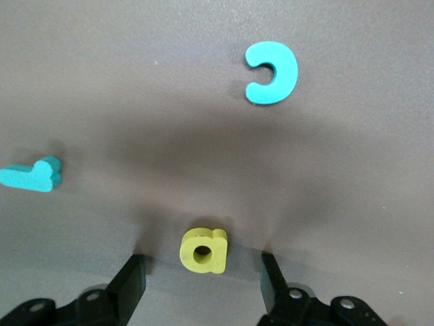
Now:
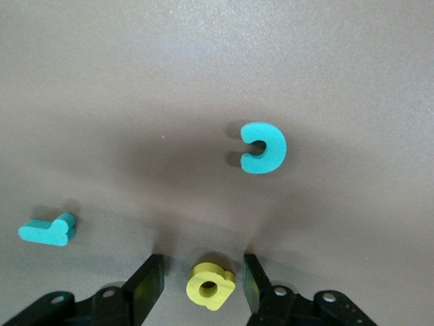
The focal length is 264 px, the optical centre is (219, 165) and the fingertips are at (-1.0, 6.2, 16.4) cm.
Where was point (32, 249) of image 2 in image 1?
[14, 196]
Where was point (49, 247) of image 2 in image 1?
[32, 193]
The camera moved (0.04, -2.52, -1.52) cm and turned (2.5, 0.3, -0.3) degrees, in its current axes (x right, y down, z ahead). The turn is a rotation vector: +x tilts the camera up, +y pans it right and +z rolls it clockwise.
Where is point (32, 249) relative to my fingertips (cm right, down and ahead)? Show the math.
In image 1: (14, 196)
Lens distortion: small
Without the rotation = (14, 196) rotated by (-2.5, -0.3, 0.3) degrees = (10, 207)
Shift in y = 207 − 249 = -42 px
Pixels from centre = 207 − 165 = 42 px
Depth = (focal length × move down − pixels from centre × move ahead) ÷ shift = (264 × (-2.52) − 42 × (-1.52)) ÷ (-42) = (-665.28 − (-63.84)) ÷ (-42) = -601.44 ÷ (-42) = 14.3 cm
Right of the camera = (x − centre x) × depth ÷ focal length = (32 − 219) × 14.3 ÷ 264 = -10.1 cm
Down from the camera = (y − centre y) × depth ÷ focal length = (249 − 165) × 14.3 ÷ 264 = 4.5 cm
From the fingertips = (right, down, depth) − fingertips = (-10.1, 4.5, 14.3) − (-1.0, 6.2, 16.4) = (-9.1, -1.7, -2.1) cm
Between the fingers? no
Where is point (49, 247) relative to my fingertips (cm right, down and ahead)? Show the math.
In image 1: (32, 193)
Lens distortion: small
Without the rotation = (32, 193) rotated by (-2.5, -0.3, 0.3) degrees = (29, 204)
Shift in y = 204 − 247 = -43 px
Pixels from centre = 204 − 165 = 39 px
Depth = (focal length × move down − pixels from centre × move ahead) ÷ shift = (264 × (-2.52) − 39 × (-1.52)) ÷ (-43) = (-665.28 − (-59.28)) ÷ (-43) = -606 ÷ (-43) = 14.1 cm
Right of the camera = (x − centre x) × depth ÷ focal length = (49 − 219) × 14.1 ÷ 264 = -9.1 cm
Down from the camera = (y − centre y) × depth ÷ focal length = (247 − 165) × 14.1 ÷ 264 = 4.4 cm
From the fingertips = (right, down, depth) − fingertips = (-9.1, 4.4, 14.1) − (-1.0, 6.2, 16.4) = (-8.1, -1.8, -2.3) cm
Between the fingers? no
